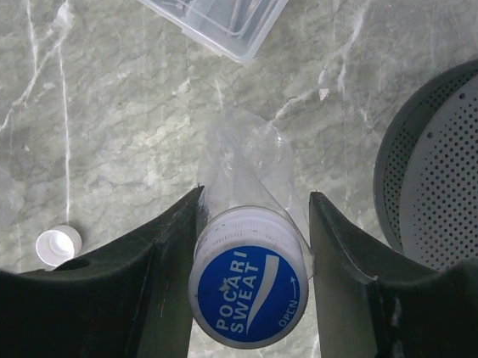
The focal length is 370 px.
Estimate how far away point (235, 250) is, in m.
0.09
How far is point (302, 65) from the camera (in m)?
0.28
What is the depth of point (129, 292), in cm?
6.9
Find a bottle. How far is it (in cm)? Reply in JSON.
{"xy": [251, 255], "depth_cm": 9.3}
